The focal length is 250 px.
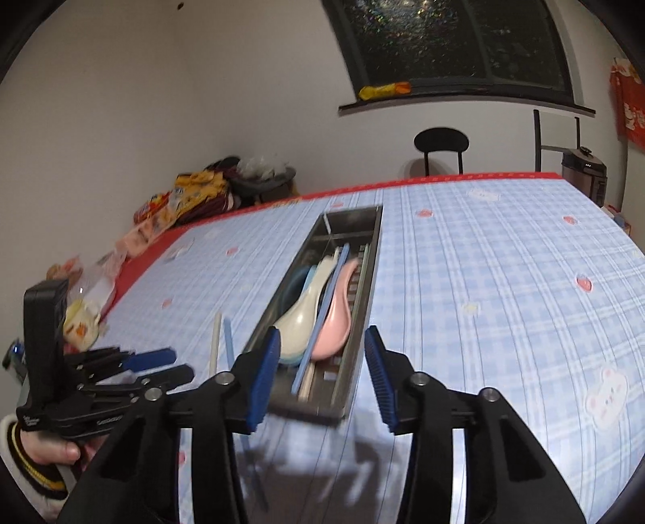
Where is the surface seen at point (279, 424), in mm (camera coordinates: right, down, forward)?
(-33, 127, 170)

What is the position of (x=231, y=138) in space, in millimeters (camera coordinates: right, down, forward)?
(-521, -751, 1231)

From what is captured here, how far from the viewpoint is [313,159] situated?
48.38 inches

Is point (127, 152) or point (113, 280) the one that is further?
point (127, 152)

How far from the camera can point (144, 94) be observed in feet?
2.435

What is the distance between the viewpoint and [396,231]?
349 millimetres

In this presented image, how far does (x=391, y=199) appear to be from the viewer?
1.460 ft

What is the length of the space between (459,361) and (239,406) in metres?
0.175

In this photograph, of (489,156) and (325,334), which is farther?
(489,156)

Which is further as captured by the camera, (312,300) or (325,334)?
(312,300)

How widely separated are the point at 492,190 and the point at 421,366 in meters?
0.388

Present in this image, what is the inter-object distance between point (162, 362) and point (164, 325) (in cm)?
15.2

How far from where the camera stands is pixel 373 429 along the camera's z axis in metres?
0.149

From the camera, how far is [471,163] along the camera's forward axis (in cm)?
101.6

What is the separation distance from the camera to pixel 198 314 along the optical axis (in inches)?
12.80

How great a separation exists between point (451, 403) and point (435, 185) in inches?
18.83

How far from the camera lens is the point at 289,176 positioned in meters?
1.142

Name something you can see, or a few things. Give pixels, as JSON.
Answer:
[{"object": "white cup", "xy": [82, 323]}]
